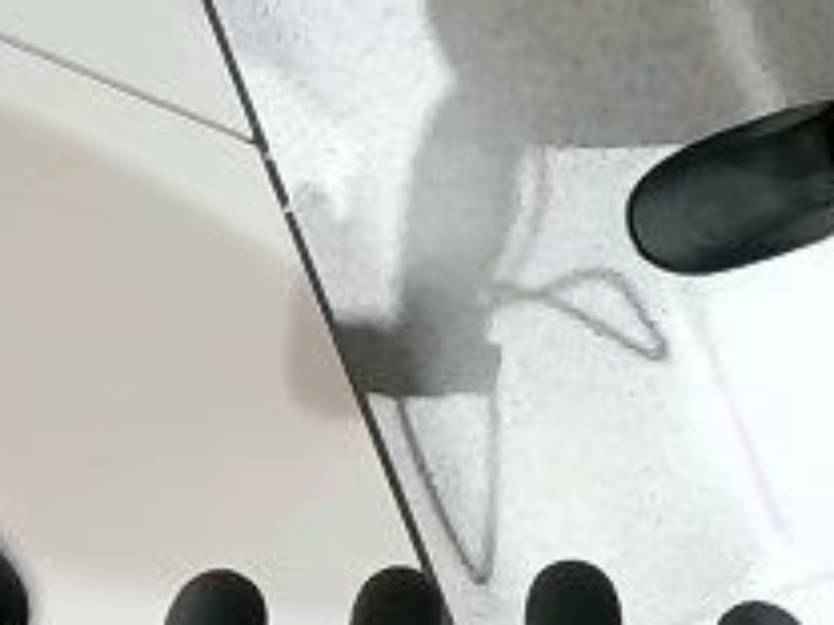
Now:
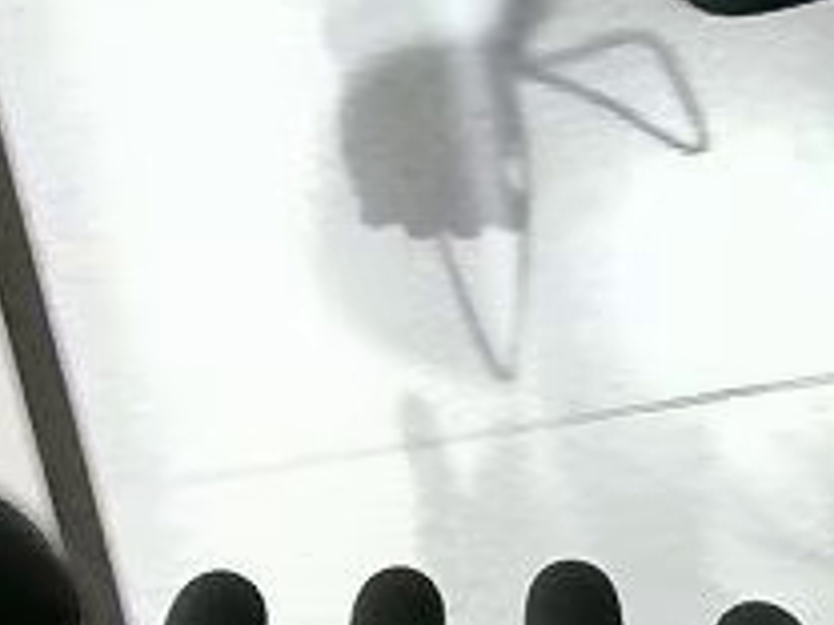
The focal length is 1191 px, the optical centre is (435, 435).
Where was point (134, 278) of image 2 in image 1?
[507, 485]
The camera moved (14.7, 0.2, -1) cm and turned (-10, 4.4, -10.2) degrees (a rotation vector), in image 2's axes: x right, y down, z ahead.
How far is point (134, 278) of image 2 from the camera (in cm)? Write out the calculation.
Same point in image 1: (507, 485)
Lens distortion: small
Corrected for the turn = (507, 485) rotated by (10, -4.4, 10.2) degrees = (424, 281)
Disparity in x = 424 - 134 = 290 px
Pixels from centre = 424 - 435 = -11 px
Depth = (focal length * move right - pixels from centre * move ahead) / disparity = (1191 * 14.7 - (-11) * (-1)) / 290 = (17507.7 - 11) / 290 = 17496.7 / 290 = 60.3 cm
